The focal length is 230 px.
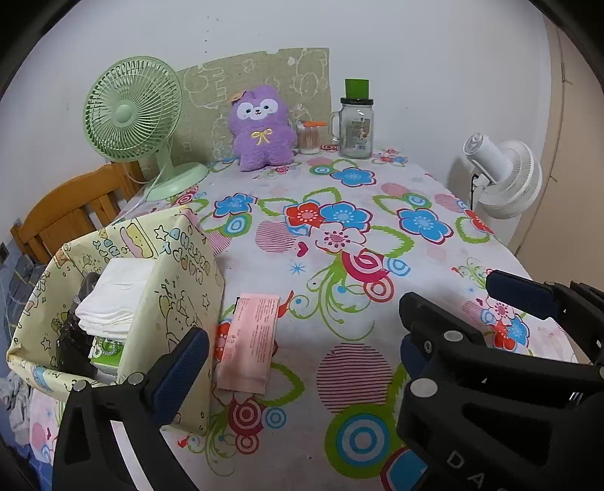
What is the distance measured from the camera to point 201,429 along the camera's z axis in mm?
115

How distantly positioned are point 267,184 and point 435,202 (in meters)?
0.299

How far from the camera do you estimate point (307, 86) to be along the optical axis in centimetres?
46.6

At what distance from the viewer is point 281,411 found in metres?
0.143

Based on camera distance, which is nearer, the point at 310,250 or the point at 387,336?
the point at 387,336

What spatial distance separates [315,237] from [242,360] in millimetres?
166

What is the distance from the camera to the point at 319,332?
0.190 meters

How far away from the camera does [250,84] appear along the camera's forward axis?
1.450ft

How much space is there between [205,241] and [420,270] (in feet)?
0.712

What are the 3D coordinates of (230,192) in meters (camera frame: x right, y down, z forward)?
(-0.136, -0.131, 0.398)

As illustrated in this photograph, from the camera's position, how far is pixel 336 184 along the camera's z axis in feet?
1.264

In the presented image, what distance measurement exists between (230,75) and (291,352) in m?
0.614

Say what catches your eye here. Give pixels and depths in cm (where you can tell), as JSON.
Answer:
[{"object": "cotton-swab jar", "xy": [308, 137], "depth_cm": 49.1}, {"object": "flowered table", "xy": [339, 211], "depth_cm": 32.0}, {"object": "white fan", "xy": [506, 177]}, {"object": "purple plush toy", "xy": [262, 128], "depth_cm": 42.4}, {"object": "green desk fan", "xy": [132, 113], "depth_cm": 25.5}, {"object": "wooden chair", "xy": [71, 211]}]

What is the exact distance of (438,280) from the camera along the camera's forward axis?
0.715ft

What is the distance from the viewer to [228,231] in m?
0.306

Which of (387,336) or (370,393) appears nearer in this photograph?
(370,393)

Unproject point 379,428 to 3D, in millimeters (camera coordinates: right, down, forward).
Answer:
(53, 115, 127)

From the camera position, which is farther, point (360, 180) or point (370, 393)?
point (360, 180)
